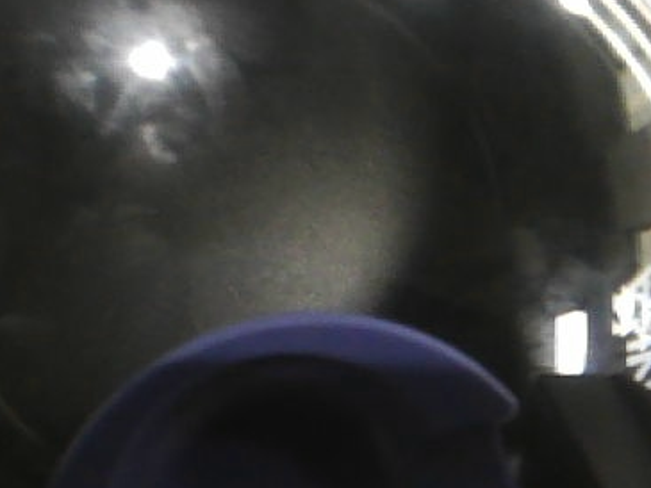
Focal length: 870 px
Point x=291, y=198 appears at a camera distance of 22.1 cm.
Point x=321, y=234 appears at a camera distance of 22.5 cm.
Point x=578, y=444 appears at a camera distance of 9.3 cm.
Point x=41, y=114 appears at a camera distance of 20.2 cm.
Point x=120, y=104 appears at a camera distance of 20.5 cm.
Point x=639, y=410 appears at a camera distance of 9.9 cm.
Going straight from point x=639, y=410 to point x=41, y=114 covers 15.2 cm.
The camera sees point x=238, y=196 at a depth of 21.7 cm.
